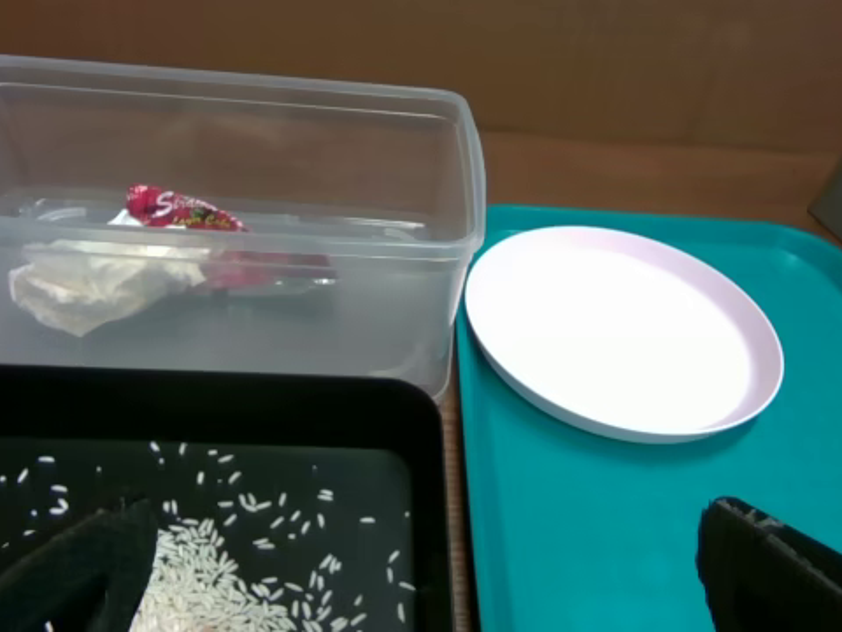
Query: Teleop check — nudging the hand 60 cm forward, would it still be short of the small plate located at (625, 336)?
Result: no
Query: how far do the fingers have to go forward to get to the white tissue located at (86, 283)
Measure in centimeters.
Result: 17.1 cm.
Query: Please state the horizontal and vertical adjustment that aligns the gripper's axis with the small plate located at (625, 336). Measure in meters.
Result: In gripper coordinates, pointing the fingers straight at the small plate located at (625, 336) calls for a shift of 0.120 m to the right and 0.092 m down.
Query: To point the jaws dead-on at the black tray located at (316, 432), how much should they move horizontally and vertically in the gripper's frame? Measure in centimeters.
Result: The in-plane displacement from the gripper axis to the black tray located at (316, 432) amounts to 5.3 cm to the left and 9.5 cm down.
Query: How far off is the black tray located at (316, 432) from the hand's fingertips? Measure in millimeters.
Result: Close to 183 mm.
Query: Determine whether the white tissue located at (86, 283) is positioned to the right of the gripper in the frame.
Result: no
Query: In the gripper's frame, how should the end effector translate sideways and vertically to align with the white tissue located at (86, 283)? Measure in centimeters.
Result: Move 15.9 cm to the left and 2.9 cm down.
